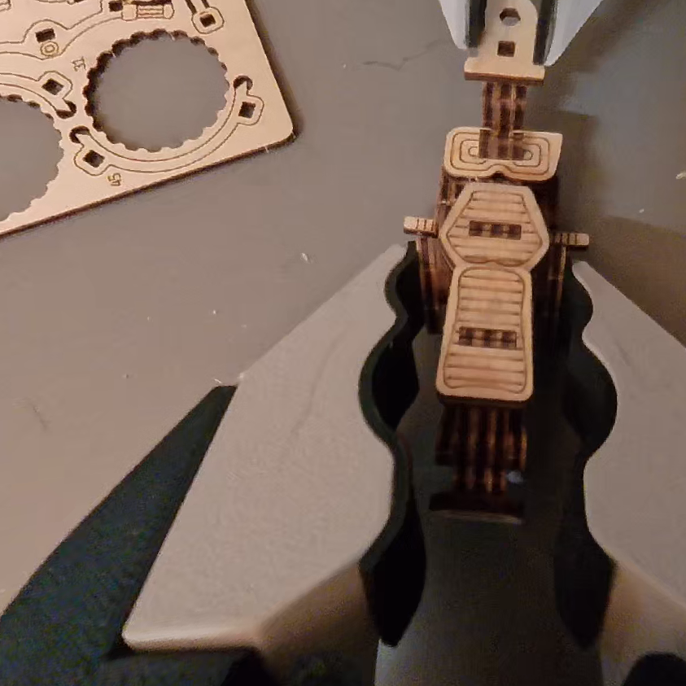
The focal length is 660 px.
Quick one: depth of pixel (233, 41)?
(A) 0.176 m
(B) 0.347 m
A

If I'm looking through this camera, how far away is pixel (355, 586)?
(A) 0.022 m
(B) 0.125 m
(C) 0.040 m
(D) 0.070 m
D

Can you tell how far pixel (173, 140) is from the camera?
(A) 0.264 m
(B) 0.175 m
B

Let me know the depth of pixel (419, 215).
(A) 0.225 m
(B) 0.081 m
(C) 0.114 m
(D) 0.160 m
D

